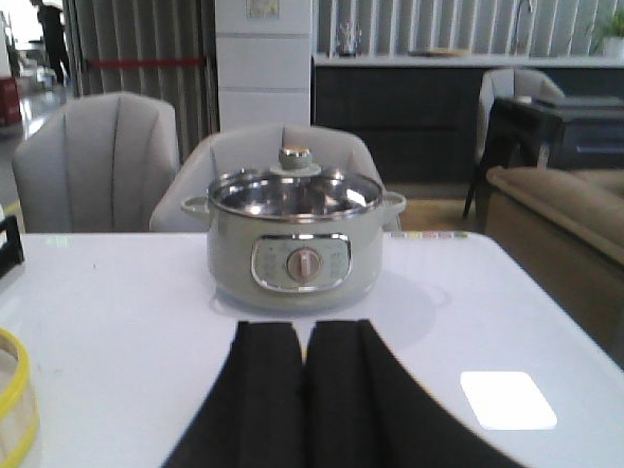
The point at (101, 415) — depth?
19.6 inches
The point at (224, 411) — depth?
3.3 inches
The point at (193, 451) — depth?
2.9 inches
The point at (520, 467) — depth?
2.7 inches
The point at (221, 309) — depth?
26.8 inches
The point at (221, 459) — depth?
2.8 inches
